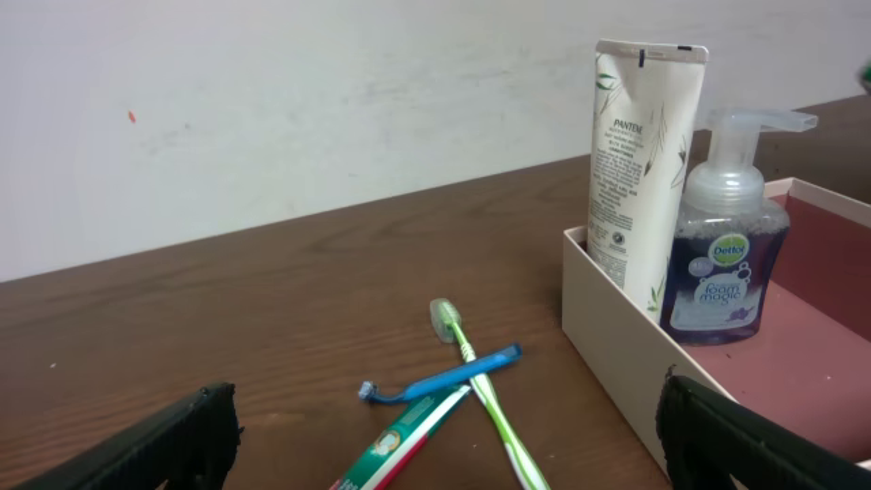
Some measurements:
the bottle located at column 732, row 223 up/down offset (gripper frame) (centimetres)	down by 3.5
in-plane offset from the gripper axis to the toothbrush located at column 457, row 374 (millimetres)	right by 13; down by 147
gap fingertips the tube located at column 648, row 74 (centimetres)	20.6
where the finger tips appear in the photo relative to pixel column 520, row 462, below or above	above
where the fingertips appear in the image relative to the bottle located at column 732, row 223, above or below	below
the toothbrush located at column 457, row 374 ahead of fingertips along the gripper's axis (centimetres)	17.0
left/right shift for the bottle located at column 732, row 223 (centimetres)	right by 18.3
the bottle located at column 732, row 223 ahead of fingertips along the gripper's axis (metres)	0.181
